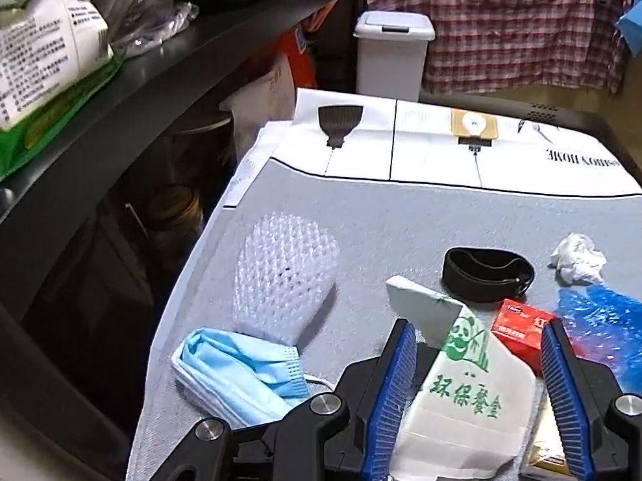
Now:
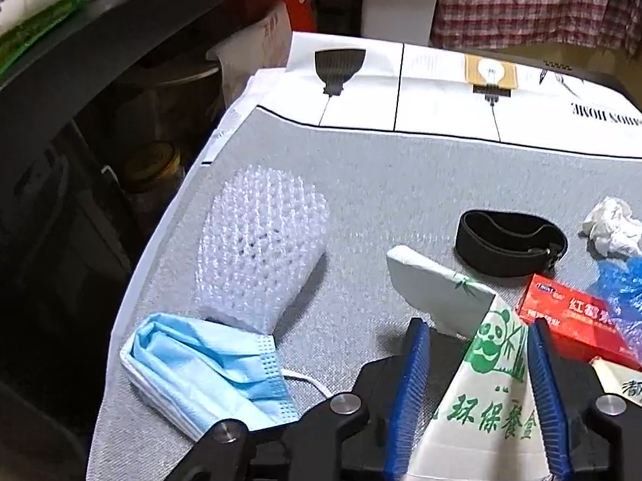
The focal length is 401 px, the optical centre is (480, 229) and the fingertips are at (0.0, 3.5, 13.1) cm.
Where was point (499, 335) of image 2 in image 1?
[466, 334]
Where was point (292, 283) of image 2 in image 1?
[311, 306]
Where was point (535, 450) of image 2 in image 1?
[503, 430]
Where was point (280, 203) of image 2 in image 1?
[300, 243]
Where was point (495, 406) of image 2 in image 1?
[465, 387]
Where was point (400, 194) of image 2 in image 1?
[395, 235]
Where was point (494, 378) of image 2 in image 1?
[464, 365]
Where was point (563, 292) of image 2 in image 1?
[529, 311]
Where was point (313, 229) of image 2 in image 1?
[326, 263]
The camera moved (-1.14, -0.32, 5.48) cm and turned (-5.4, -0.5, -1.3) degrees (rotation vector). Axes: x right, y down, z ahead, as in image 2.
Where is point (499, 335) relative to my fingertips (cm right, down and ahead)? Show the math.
In image 1: (466, 334)
Lens distortion: small
Corrected for the turn = (466, 334) rotated by (5.4, 0.5, 1.3) degrees = (468, 294)
Disparity in y = 294 - 335 = -41 px
Pixels from centre = 294 - 229 = 65 px
Depth = (focal length * move down - pixels from centre * move ahead) / disparity = (401 * (-0.32) - 65 * 5.48) / (-41) = (-128.32 - 356.2) / (-41) = -484.52 / (-41) = 11.8 cm
Right of the camera = (x - centre x) * depth / focal length = (499 - 480) * 11.8 / 401 = 0.6 cm
Down from the camera = (y - centre y) * depth / focal length = (335 - 229) * 11.8 / 401 = 3.1 cm
Offset = (right, down, depth) - fingertips = (0.6, 3.1, 11.8) - (0.0, 3.5, 13.1) = (0.6, -0.4, -1.3) cm
Between the fingers? yes
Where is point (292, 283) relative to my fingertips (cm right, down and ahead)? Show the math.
In image 1: (311, 306)
Lens distortion: noticeable, but triangulation still works here
Corrected for the turn = (311, 306) rotated by (5.4, 0.5, 1.3) degrees = (316, 263)
Disparity in x = 316 - 292 = 24 px
Pixels from centre = 316 - 480 = -164 px
Depth = (focal length * move right - pixels from centre * move ahead) / disparity = (401 * (-1.14) - (-164) * 5.48) / 24 = (-457.14 - (-898.72)) / 24 = 441.58 / 24 = 18.4 cm
Right of the camera ≈ -9.4 cm
Down from the camera ≈ 2.7 cm
Offset = (right, down, depth) - fingertips = (-9.4, 2.7, 18.4) - (0.0, 3.5, 13.1) = (-9.4, -0.8, 5.3) cm
Between the fingers? no
